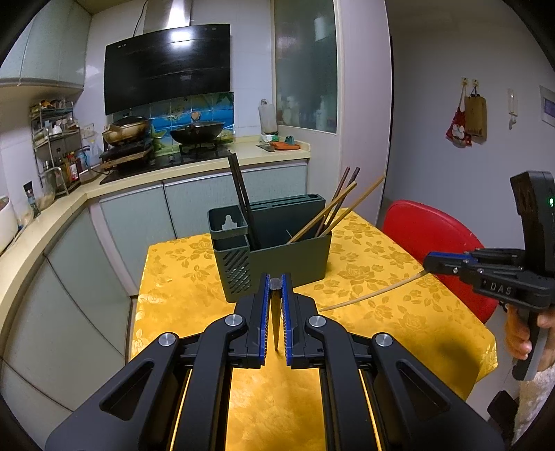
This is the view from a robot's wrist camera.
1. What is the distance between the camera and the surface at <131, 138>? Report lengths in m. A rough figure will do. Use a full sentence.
Along the camera's viewing axis, the surface at <131, 138> is 0.89 metres out.
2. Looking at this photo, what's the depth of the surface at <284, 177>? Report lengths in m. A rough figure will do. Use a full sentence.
The camera sees the surface at <284, 177> at a depth of 1.10 metres.
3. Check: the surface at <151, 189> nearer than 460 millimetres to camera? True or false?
False.
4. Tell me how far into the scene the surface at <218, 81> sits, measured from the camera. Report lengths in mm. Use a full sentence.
Along the camera's viewing axis, the surface at <218, 81> is 1074 millimetres out.
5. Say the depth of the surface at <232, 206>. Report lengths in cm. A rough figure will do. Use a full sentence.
Seen from the camera, the surface at <232, 206> lies at a depth of 37 centimetres.
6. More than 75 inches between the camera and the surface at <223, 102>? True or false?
False.
